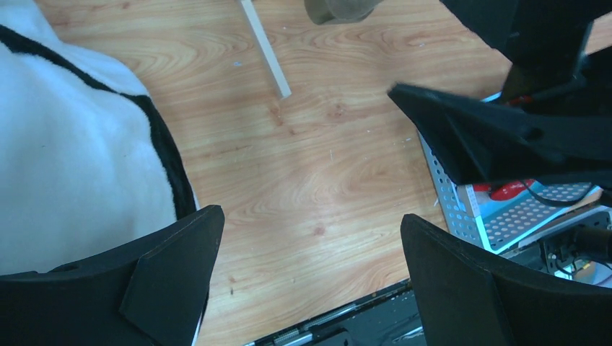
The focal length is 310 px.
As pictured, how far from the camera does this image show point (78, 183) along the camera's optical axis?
0.11 m

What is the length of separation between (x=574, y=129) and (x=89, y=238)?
0.21 meters

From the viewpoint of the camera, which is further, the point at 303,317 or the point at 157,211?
the point at 303,317

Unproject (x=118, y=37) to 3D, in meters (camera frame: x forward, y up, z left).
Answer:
(0.351, 0.158, 0.220)

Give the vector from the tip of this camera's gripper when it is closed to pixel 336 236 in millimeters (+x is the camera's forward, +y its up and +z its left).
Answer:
(296, -67, -37)

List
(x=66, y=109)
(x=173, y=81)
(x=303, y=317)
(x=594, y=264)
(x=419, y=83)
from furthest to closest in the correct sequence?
(x=594, y=264)
(x=419, y=83)
(x=303, y=317)
(x=173, y=81)
(x=66, y=109)

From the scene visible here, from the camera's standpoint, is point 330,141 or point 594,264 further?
point 594,264

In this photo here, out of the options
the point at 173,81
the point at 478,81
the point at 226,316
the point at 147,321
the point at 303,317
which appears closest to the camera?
the point at 147,321

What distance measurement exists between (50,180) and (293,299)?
37.4 centimetres

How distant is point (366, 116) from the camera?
1.504ft

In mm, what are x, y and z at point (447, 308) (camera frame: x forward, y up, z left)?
(96, -41, -42)

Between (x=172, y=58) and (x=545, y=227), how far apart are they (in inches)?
27.35

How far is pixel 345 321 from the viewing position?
45.2 centimetres

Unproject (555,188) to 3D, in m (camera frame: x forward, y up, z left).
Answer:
(0.543, -0.022, -0.430)

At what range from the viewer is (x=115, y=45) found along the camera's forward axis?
350 mm

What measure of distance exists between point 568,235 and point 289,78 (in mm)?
605

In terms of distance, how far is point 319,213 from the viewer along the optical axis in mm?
436

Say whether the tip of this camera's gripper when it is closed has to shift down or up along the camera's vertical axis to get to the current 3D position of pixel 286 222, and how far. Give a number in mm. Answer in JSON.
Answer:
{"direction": "down", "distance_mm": 44}

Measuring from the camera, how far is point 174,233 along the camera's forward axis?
0.10m

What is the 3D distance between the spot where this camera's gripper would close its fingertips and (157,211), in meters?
0.10

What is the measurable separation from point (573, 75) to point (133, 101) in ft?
0.92

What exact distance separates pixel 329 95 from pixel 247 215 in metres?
0.20

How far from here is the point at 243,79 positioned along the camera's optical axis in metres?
0.40

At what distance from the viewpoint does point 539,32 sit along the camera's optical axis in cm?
20.5

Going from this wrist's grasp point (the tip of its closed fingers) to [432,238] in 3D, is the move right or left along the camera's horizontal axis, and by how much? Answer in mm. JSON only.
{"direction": "right", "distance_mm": 43}

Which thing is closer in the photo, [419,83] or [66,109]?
[66,109]

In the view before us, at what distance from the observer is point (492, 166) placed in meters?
0.18
